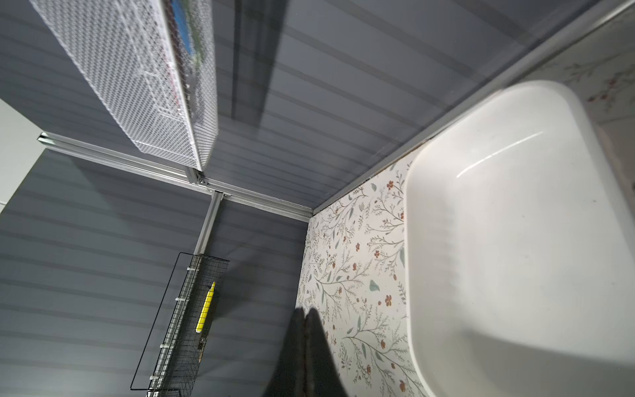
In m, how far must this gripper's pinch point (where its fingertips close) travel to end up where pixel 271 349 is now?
0.829

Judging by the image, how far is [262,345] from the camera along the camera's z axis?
0.769 m

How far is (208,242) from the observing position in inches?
31.71

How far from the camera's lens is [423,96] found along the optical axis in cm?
35.1

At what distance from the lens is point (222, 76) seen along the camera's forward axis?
0.385 meters

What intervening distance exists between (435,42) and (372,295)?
0.372m

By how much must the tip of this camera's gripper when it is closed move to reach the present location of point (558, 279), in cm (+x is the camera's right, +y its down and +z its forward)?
(20.3, 1.4, 8.4)

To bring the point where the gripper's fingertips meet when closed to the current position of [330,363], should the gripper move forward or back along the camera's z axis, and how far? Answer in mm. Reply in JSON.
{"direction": "back", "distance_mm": 30}

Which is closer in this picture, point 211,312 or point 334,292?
point 334,292

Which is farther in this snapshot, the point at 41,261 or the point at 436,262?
the point at 41,261

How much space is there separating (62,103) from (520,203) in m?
0.907

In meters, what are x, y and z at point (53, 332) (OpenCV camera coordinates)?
(-0.702, 0.363, 0.617)

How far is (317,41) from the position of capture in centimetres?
30.1

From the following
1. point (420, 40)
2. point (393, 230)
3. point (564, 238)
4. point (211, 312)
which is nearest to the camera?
point (564, 238)

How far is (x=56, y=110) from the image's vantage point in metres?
0.588

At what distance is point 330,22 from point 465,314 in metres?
0.352

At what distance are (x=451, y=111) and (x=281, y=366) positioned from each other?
0.407 metres

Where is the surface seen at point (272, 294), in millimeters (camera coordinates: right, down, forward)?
(-124, 352, 824)

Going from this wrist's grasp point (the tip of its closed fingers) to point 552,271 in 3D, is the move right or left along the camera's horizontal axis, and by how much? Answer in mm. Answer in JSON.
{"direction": "right", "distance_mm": 204}

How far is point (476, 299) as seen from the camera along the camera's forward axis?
23.3cm

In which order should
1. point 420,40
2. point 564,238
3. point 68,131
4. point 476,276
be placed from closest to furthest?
point 564,238 < point 476,276 < point 420,40 < point 68,131

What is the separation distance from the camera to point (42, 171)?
71.2 cm

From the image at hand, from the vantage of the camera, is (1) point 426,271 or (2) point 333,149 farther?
(2) point 333,149

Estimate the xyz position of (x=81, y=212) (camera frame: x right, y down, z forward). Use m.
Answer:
(-0.720, 0.057, 0.714)

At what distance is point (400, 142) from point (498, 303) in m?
0.316

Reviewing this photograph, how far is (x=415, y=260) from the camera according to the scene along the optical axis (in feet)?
0.836
